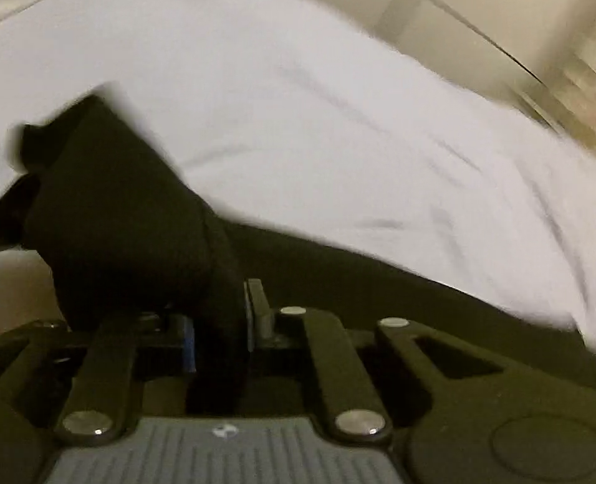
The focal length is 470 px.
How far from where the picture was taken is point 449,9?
2.070 meters

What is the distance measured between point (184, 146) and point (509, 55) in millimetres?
2388

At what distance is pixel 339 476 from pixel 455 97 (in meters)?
1.275

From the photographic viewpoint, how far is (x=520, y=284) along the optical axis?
563mm

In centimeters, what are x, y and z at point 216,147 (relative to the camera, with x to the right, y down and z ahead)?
(-7.0, -8.1, 39.3)

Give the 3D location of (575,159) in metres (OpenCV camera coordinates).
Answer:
(0.898, -0.231, 1.300)

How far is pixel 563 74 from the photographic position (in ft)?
7.127

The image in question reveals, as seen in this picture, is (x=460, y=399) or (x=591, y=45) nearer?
(x=460, y=399)

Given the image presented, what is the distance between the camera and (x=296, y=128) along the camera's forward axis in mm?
513

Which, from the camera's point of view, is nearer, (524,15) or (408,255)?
(408,255)

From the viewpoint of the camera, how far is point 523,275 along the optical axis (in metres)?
0.593

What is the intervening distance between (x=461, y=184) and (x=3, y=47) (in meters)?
0.644

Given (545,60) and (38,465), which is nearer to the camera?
(38,465)

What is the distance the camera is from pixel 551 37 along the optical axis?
7.001 ft

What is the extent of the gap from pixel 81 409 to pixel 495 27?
2.571 meters

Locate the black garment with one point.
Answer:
[121, 217]

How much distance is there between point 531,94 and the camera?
2.323 m

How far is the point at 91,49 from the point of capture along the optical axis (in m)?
0.389
